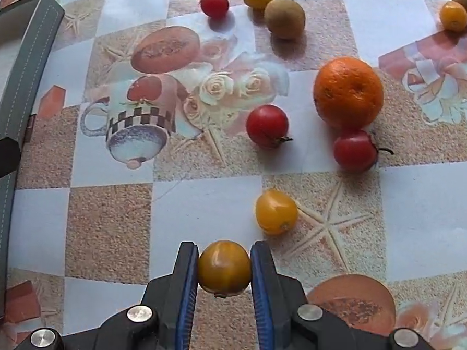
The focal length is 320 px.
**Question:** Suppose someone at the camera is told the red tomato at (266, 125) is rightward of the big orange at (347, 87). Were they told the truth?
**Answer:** No.

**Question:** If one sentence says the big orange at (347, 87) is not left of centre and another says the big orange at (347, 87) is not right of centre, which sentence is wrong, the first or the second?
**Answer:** The second.

